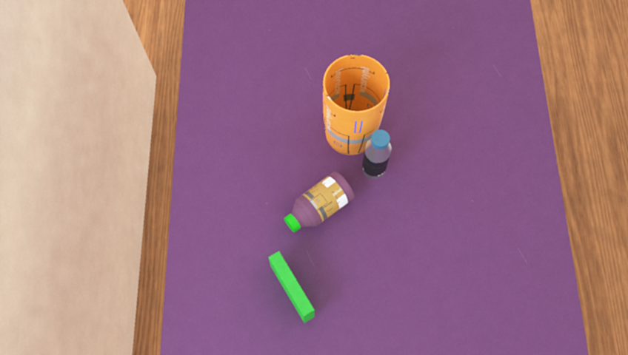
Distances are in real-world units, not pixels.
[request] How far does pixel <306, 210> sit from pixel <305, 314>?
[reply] about 17.6 cm
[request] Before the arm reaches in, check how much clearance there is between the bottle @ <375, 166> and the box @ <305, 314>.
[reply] about 21.7 cm
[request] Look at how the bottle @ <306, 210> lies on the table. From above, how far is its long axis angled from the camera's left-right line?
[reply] about 38 deg
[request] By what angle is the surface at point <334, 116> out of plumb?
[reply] about 1 deg
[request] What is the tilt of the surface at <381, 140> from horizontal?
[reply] about 0 deg
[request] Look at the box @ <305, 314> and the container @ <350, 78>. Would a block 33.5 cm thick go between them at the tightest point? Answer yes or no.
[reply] no
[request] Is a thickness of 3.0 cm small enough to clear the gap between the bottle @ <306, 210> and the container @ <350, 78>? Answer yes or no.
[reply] yes
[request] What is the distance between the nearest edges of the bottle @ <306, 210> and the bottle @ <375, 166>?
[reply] about 4.9 cm
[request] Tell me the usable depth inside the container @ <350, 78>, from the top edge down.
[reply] about 17.8 cm
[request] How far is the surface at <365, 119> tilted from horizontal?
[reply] about 90 deg
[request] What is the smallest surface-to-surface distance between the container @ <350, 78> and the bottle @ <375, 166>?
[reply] about 1.0 cm
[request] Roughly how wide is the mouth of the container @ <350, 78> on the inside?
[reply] about 10.1 cm
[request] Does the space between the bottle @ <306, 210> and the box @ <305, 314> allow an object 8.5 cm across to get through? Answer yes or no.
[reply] no
